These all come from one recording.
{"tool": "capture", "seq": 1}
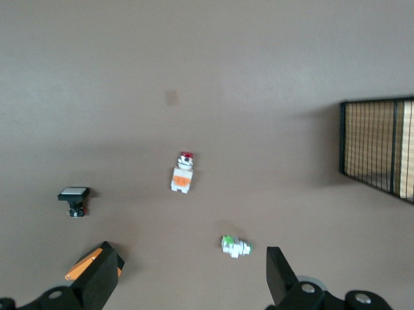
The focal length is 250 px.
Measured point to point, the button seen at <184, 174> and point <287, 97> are 26 cm apart.
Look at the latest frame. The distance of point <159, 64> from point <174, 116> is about 10 cm.
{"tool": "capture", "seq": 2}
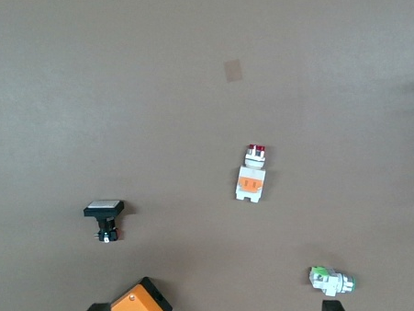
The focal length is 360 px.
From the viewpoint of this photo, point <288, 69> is 52 cm away.
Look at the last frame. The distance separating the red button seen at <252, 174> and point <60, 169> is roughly 30 cm.
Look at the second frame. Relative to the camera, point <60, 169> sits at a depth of 57 cm.
